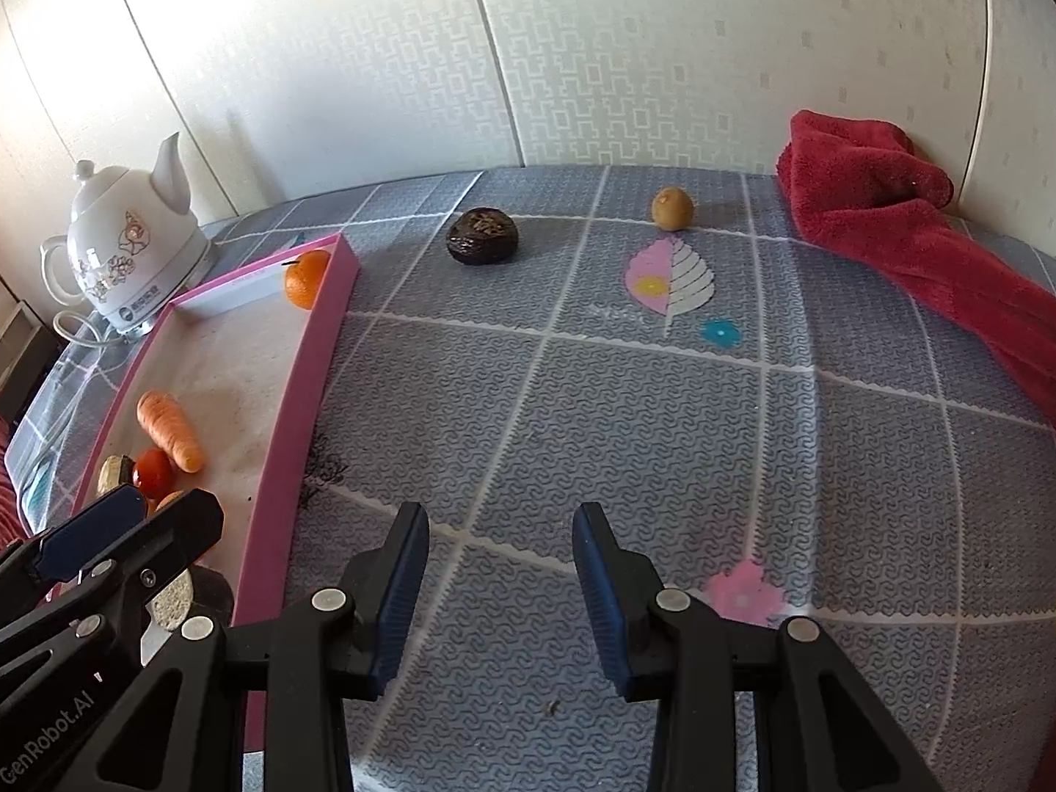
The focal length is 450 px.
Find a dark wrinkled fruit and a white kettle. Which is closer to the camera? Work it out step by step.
Dark wrinkled fruit: at (483, 235), depth ≈ 24.6 cm
White kettle: at (128, 247), depth ≈ 29.8 cm
Compare the depths: 24.6 < 29.8
Answer: dark wrinkled fruit
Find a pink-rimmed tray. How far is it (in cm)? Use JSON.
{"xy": [304, 395], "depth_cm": 20.7}
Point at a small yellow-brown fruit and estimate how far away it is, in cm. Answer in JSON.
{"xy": [671, 208], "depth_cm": 23.0}
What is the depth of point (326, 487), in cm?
19.1
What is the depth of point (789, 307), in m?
0.190
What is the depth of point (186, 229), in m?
0.354
